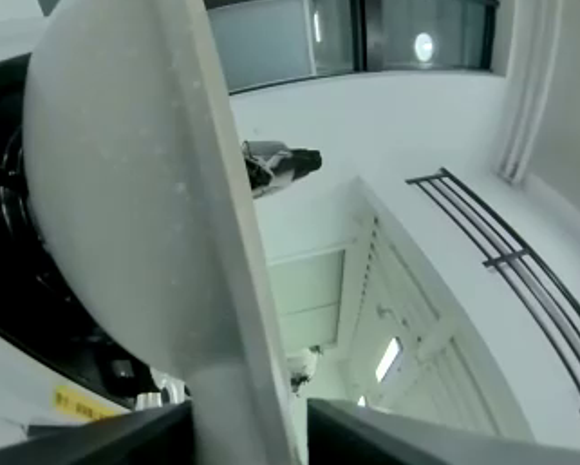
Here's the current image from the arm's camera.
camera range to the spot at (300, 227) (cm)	360.9
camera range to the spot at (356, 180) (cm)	336.8
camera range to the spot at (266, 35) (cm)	242.4
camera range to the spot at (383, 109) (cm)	290.9
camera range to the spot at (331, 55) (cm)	268.8
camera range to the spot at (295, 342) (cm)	550.3
